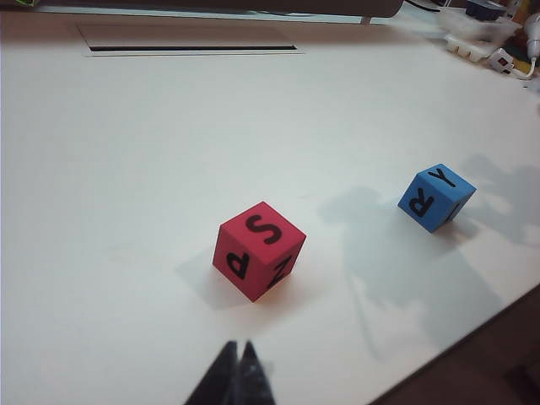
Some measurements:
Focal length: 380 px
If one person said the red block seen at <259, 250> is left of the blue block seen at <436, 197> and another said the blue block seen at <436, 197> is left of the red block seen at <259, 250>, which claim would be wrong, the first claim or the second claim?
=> the second claim
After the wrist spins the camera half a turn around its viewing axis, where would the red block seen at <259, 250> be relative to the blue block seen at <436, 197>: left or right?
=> right
